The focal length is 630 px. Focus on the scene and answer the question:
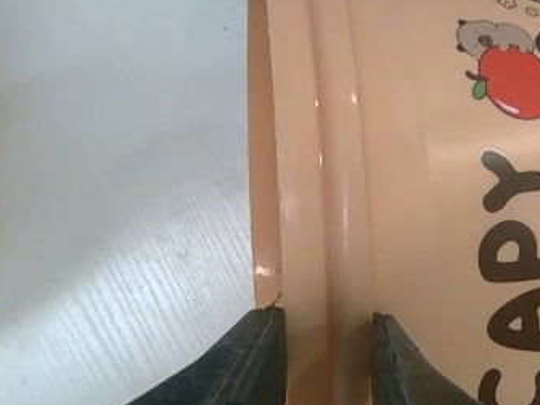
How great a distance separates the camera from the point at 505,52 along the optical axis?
148mm

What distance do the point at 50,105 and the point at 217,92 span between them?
96mm

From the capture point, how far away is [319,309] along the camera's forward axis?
0.432 feet

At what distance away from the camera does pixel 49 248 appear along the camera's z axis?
0.372 meters

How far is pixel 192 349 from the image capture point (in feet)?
1.190

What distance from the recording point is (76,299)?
0.368m

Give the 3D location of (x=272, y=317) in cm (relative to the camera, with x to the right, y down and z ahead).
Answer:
(0.1, 2.4, 13.3)

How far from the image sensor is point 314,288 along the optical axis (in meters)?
0.131

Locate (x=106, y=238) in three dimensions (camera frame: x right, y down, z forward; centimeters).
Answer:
(-9.2, 2.1, 37.3)

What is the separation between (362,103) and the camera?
0.135m

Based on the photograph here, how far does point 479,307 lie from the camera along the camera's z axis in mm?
139

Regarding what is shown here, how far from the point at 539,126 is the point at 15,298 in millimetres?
314

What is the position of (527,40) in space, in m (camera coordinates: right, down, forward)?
(0.063, -0.040, 0.151)

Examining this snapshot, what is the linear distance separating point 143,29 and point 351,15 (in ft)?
0.884

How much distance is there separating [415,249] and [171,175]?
260 mm

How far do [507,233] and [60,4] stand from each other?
13.10 inches

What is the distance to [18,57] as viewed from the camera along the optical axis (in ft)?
1.276

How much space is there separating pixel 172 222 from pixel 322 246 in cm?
25.2

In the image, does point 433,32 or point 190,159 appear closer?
point 433,32

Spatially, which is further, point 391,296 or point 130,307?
point 130,307

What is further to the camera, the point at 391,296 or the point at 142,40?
the point at 142,40
